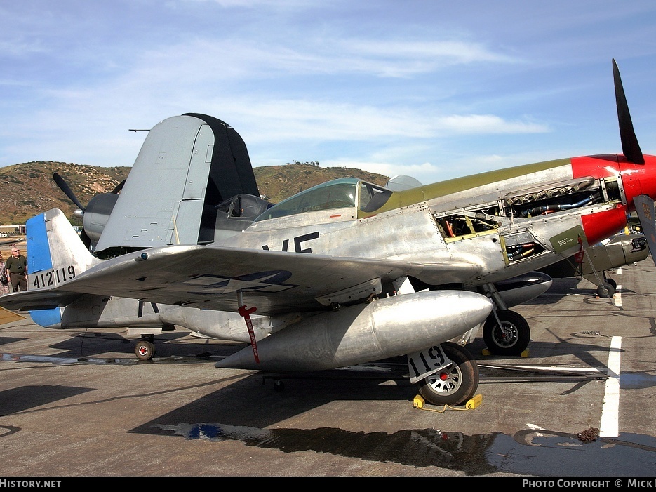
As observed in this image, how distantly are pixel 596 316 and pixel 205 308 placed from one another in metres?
9.62

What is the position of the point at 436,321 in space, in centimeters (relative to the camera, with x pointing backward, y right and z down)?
(-540, 103, 72)

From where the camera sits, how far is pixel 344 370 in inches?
313

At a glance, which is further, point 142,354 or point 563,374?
point 142,354

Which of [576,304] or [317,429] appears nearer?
[317,429]

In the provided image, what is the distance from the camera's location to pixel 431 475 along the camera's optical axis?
4.07 metres

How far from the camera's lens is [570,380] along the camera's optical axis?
22.2ft

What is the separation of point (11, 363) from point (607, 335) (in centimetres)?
1005

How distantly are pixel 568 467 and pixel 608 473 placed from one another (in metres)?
0.27

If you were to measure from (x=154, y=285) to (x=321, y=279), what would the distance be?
1.59 m

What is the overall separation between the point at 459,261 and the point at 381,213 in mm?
1097

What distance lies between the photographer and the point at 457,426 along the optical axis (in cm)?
527

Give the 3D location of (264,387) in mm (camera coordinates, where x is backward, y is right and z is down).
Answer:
(-7318, -819, 1810)

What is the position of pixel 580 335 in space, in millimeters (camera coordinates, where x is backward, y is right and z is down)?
(-10010, 4472, 1590)

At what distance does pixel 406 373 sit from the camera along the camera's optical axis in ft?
25.0

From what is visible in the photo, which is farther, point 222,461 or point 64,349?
point 64,349

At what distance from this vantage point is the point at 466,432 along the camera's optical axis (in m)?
5.06

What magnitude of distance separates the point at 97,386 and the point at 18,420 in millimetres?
1555

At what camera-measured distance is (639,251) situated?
1336cm

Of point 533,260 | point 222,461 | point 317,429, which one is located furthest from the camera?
point 533,260

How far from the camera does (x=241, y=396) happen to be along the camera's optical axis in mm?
6900

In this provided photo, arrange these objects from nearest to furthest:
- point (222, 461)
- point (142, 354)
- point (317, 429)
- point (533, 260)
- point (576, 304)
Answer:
1. point (222, 461)
2. point (317, 429)
3. point (533, 260)
4. point (142, 354)
5. point (576, 304)

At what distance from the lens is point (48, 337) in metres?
11.9
